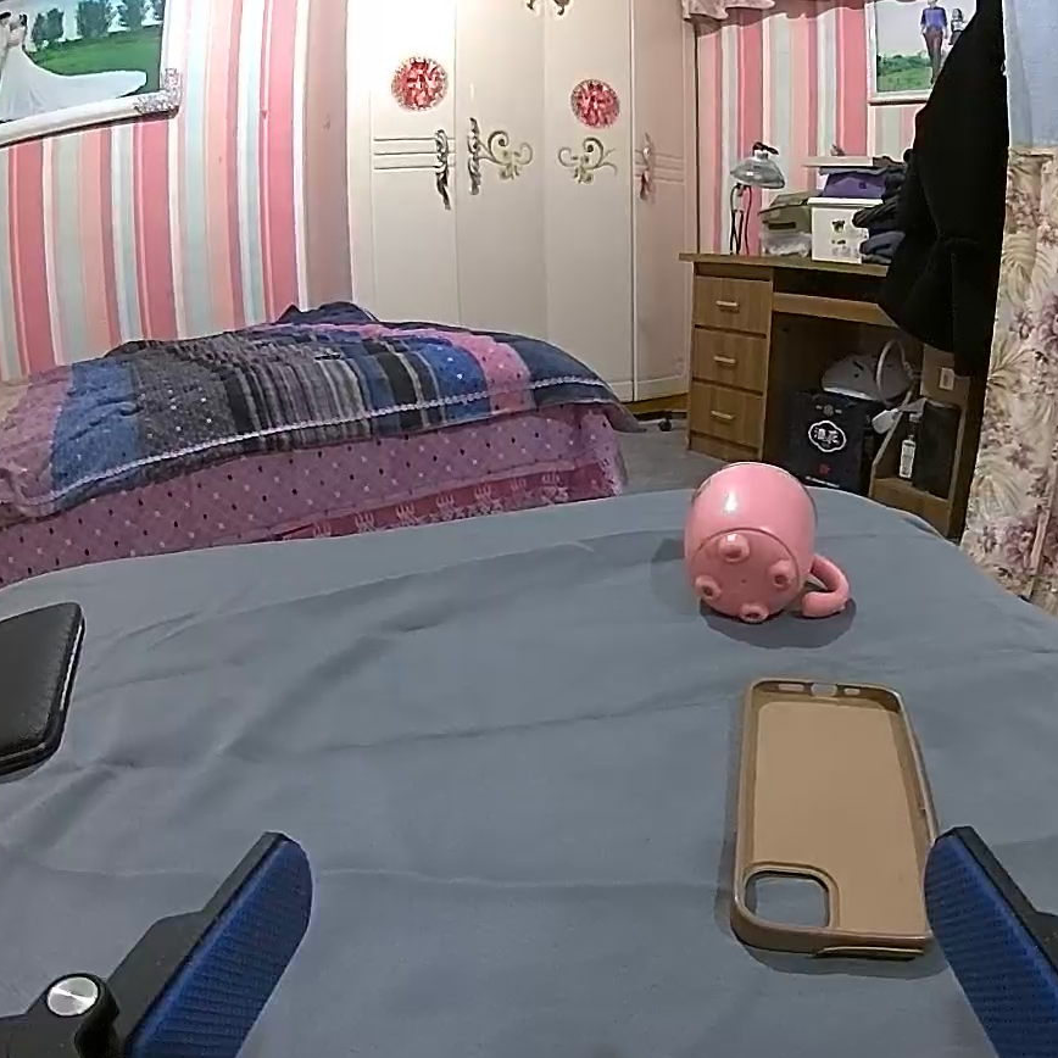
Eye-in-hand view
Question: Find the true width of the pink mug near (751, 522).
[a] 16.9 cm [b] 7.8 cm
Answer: [b]

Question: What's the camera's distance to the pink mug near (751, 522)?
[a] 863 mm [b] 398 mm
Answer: [b]

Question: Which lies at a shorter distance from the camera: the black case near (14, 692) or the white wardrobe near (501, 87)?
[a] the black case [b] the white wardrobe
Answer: [a]

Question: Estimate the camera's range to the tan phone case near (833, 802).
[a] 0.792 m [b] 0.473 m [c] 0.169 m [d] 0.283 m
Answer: [d]

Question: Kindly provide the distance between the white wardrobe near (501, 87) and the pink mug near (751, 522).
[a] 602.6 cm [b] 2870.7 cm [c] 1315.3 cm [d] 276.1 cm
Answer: [d]

